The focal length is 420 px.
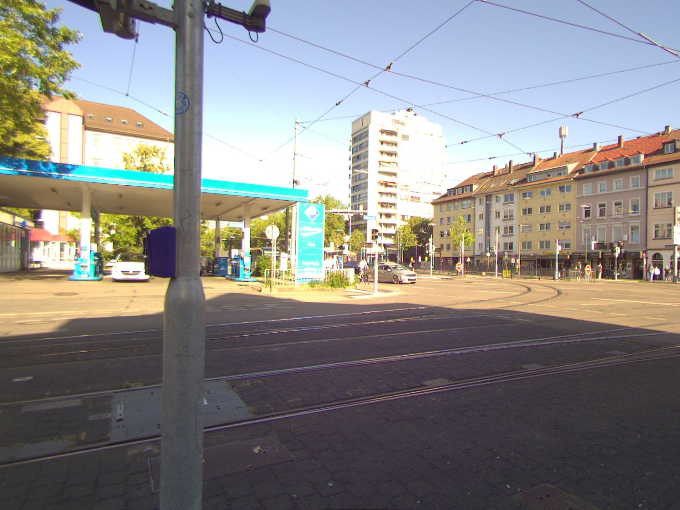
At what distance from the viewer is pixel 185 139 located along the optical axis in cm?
163

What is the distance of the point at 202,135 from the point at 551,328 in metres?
8.19

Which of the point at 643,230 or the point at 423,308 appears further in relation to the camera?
the point at 643,230

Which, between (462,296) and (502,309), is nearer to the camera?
(502,309)

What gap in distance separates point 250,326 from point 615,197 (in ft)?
206

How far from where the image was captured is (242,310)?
11.1 meters

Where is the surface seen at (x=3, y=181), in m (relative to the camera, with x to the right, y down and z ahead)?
(-16.58, -3.46, 21.87)

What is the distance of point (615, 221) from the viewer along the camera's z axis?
55693 mm

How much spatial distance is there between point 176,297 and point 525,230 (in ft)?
216

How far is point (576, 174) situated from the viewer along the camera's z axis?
198ft

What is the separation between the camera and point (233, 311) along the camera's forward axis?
1126cm

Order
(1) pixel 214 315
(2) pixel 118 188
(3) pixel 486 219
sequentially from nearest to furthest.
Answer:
(1) pixel 214 315 → (2) pixel 118 188 → (3) pixel 486 219

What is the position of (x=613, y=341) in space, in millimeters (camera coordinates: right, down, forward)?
(4705, 1438, 6901)

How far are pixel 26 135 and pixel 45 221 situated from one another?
916 centimetres

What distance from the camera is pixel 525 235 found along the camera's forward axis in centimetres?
6900

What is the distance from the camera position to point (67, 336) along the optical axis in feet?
23.6

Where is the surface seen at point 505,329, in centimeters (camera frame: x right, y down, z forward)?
(325, 141, 799)

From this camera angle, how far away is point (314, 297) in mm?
15983

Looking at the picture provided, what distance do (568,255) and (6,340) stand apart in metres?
68.1

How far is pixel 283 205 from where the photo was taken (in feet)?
91.7

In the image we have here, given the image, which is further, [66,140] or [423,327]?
[66,140]

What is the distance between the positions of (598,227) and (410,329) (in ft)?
203

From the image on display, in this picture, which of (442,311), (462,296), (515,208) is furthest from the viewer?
(515,208)
